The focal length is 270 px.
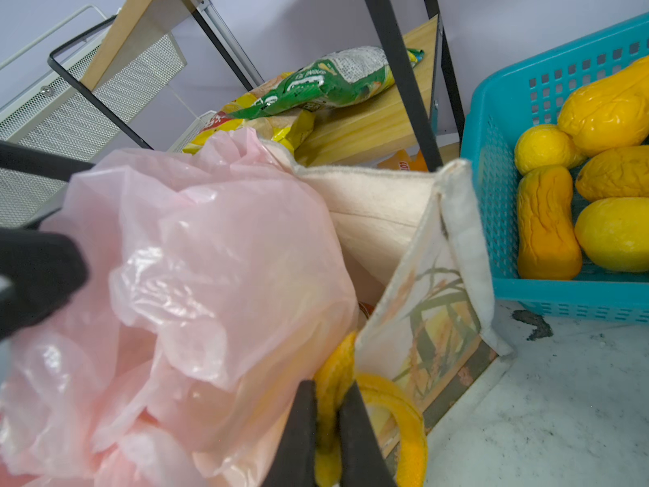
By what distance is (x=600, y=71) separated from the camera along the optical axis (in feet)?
0.859

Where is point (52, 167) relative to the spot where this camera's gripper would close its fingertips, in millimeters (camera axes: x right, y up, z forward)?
(-109, 77, 14)

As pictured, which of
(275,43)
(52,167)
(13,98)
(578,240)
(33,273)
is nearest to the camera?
(33,273)

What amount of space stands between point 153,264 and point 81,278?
0.018 metres

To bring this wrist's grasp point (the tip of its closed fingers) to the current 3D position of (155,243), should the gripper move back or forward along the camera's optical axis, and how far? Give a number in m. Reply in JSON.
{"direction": "back", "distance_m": 0.018}

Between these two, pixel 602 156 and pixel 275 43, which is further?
pixel 275 43

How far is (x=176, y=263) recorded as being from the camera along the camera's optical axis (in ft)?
0.257

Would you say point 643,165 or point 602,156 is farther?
point 602,156

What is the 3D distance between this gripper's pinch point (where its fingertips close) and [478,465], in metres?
0.211

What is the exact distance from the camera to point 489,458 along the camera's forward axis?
220mm

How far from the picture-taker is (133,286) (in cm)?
7.9

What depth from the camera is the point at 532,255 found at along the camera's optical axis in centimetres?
24.2

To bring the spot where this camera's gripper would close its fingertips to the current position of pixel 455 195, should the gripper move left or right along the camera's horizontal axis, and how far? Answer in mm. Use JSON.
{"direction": "right", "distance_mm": 44}

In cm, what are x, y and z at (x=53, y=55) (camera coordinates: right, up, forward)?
(-24.8, 16.1, 24.6)

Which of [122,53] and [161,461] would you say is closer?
[161,461]

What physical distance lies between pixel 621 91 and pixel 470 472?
1.068 feet

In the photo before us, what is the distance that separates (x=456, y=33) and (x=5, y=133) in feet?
2.079

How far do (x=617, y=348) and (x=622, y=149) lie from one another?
0.512 ft

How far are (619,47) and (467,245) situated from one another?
30.7cm

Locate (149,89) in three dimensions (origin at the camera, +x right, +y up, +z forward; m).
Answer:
(-0.258, 0.212, 0.397)

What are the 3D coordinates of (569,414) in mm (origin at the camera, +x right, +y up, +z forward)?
(185, -120, 209)

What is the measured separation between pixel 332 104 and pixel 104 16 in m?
0.472

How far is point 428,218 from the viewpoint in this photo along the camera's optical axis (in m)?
0.091

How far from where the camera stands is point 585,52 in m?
0.258

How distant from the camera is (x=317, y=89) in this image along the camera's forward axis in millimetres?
199

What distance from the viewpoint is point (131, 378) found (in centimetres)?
8.7

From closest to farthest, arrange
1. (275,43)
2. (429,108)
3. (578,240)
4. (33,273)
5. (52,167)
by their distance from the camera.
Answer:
(33,273)
(52,167)
(429,108)
(578,240)
(275,43)
